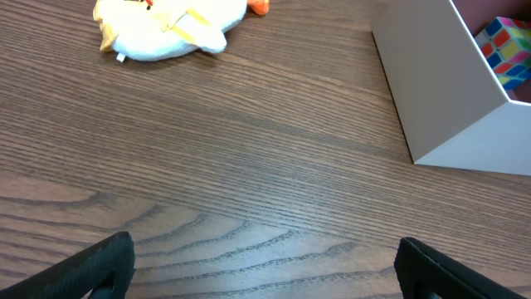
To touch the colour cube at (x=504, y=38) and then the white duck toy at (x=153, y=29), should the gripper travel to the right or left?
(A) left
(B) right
A

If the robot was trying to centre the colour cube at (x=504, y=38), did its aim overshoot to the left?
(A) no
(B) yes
B

